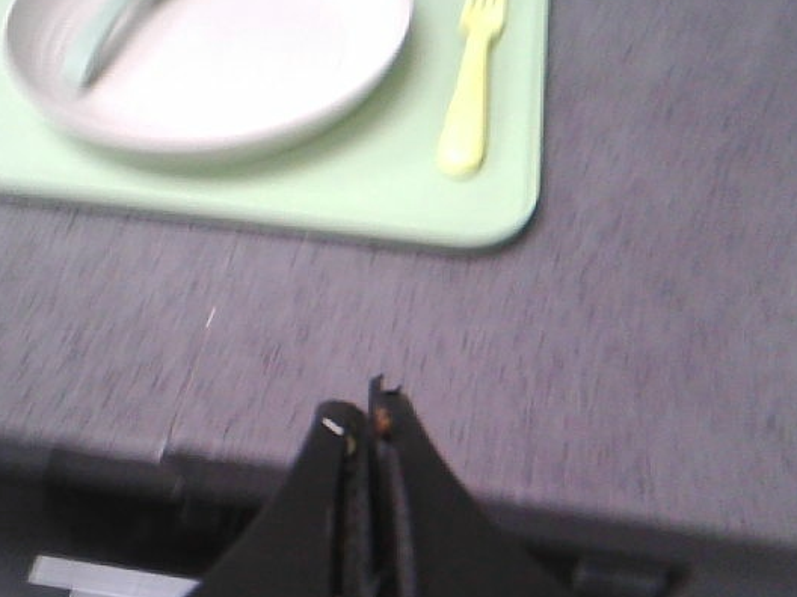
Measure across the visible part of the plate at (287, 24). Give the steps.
True span ~ 22.1 cm
Opposite edges: (5, 32), (405, 32)
Span in pixels = 405 - 5 = 400 px
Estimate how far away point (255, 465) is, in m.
0.297
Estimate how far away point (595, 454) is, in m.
0.289
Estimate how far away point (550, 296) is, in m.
0.334
